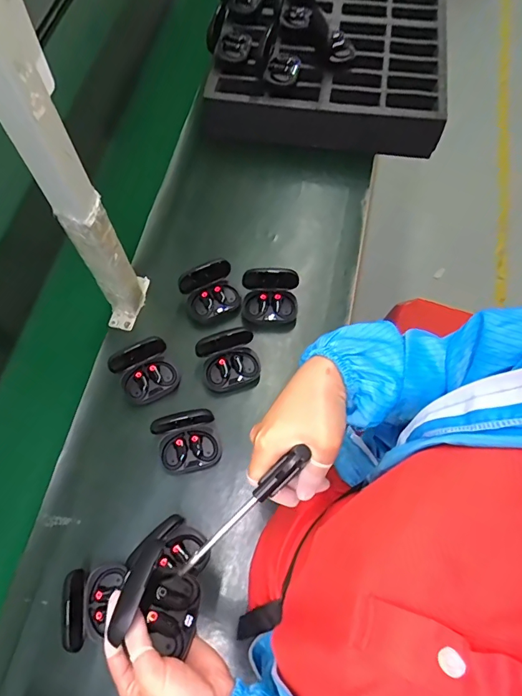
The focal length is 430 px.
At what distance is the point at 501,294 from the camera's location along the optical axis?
1.643 meters

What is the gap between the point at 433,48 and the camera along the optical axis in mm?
844

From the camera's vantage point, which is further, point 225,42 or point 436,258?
point 436,258

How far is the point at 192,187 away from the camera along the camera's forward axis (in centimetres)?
79.5

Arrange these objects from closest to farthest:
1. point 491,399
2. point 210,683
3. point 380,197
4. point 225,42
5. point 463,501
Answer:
1. point 463,501
2. point 491,399
3. point 210,683
4. point 225,42
5. point 380,197

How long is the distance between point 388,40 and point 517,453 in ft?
2.949

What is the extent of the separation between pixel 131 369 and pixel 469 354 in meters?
0.467

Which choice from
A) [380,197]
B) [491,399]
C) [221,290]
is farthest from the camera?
[380,197]

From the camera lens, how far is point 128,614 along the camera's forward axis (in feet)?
1.066

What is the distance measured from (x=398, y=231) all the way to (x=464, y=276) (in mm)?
479

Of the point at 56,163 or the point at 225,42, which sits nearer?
the point at 56,163

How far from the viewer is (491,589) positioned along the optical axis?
194 millimetres

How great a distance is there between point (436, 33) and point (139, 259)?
2.281 ft

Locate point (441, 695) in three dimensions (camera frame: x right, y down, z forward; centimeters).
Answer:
(7.9, 15.2, 18.4)

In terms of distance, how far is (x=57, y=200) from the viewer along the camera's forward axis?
0.488 meters

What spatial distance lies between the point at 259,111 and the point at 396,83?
0.247 metres

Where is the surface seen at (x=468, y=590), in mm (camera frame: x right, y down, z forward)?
(96, 113, 198)

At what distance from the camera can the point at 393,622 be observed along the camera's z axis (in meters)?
0.209

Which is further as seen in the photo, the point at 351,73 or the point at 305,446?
the point at 351,73

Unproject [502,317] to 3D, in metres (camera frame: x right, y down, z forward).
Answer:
(0.173, -0.021, 0.321)

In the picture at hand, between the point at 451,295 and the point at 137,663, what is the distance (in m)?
2.036

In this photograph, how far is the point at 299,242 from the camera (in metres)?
0.785

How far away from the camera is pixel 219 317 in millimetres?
716
